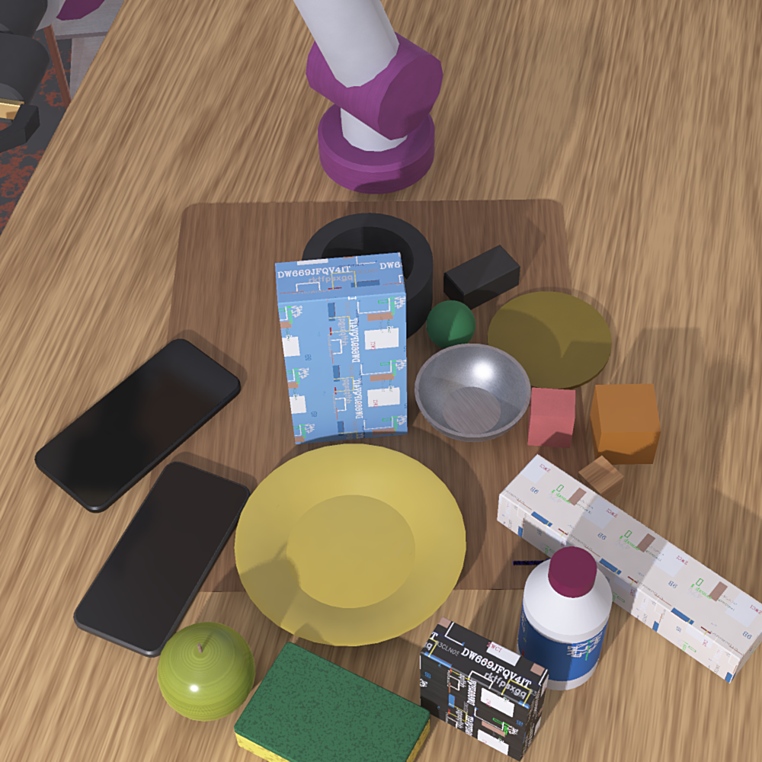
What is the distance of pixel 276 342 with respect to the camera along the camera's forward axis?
1.15 meters

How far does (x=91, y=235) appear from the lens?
1.22 metres

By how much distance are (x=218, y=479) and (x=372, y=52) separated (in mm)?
365

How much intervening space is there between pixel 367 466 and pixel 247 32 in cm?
53.6

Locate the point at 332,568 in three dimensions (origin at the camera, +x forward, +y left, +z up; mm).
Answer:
(1015, 35, -137)

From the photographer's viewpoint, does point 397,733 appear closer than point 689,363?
Yes

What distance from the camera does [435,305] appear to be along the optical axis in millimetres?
1124

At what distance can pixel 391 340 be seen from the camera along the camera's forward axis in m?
0.99

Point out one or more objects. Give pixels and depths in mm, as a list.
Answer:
- bottle [565,617]: 887 mm
- cube [602,478]: 1032 mm

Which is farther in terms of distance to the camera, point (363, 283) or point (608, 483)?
point (608, 483)

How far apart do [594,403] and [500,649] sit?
0.25 meters

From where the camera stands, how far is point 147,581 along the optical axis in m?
1.01

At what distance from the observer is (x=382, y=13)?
3.652 ft

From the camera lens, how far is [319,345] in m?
0.99

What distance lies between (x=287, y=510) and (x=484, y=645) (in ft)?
0.72

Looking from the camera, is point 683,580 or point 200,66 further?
point 200,66

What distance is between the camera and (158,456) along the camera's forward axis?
1071 millimetres

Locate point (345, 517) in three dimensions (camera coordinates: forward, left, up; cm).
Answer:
(104.0, 2.6, -10.2)
